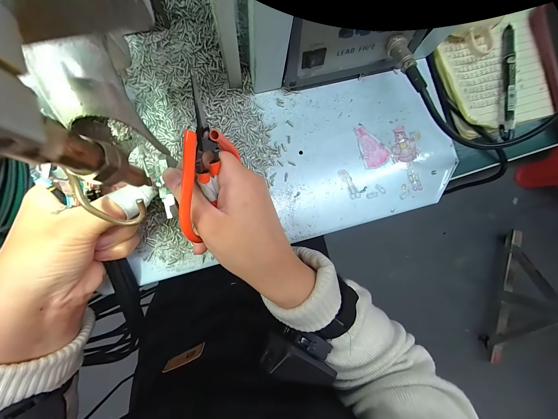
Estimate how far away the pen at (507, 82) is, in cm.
25.7
